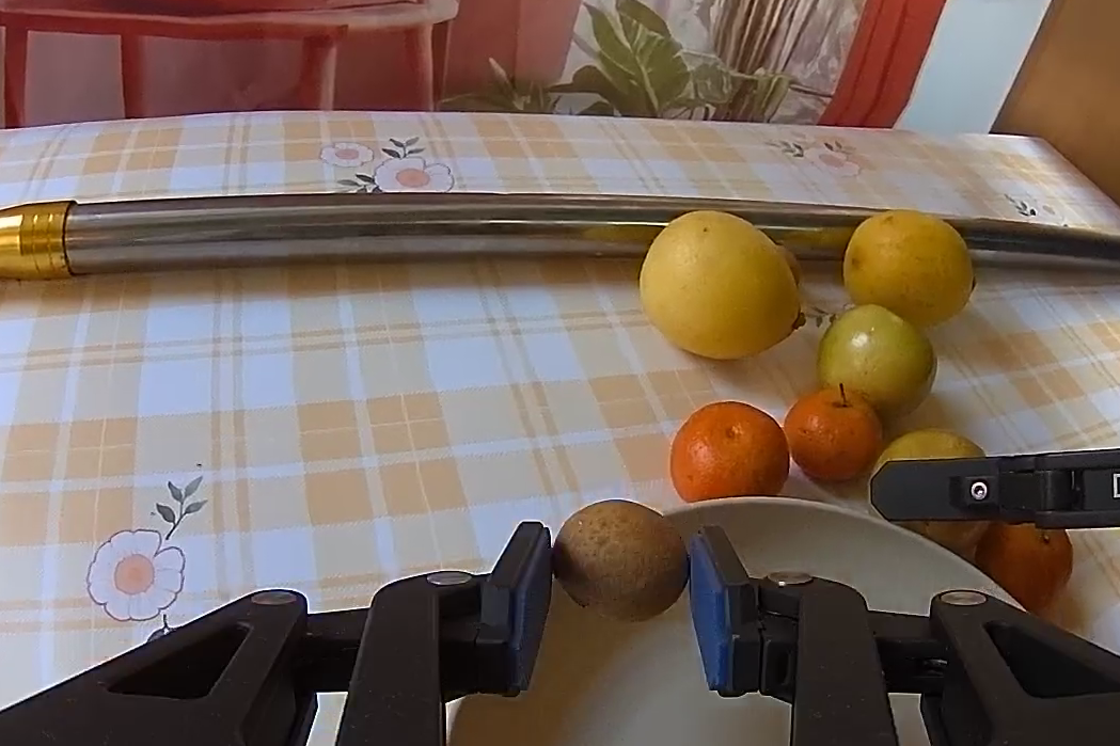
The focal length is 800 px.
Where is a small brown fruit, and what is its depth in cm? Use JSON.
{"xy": [620, 558], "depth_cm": 13.8}
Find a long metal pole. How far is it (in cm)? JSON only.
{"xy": [217, 231], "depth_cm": 28.1}
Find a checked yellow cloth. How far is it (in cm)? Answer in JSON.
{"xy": [21, 477], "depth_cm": 20.3}
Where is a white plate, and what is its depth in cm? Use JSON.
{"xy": [620, 694], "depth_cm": 20.2}
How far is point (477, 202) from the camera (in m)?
0.32
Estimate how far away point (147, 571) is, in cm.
19.7
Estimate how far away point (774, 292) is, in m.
0.30
